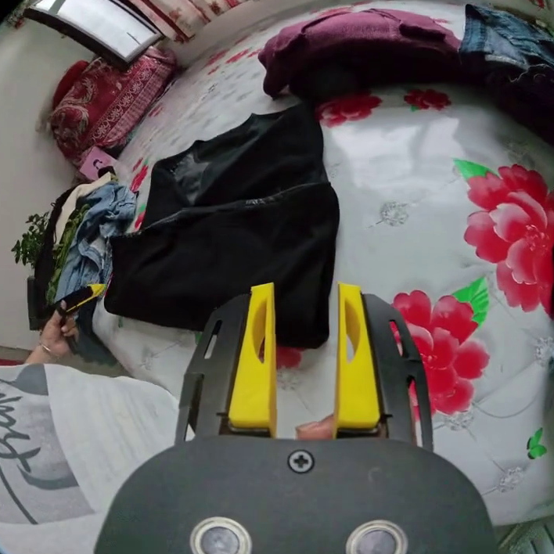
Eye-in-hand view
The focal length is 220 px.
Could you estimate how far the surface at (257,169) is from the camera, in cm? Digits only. 29.3
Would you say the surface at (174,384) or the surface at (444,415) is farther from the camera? surface at (174,384)
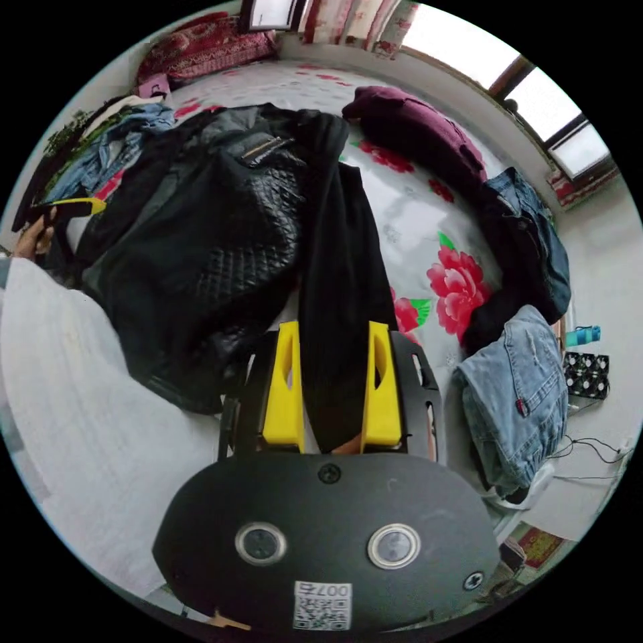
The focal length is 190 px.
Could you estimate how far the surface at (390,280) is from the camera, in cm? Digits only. 23.1
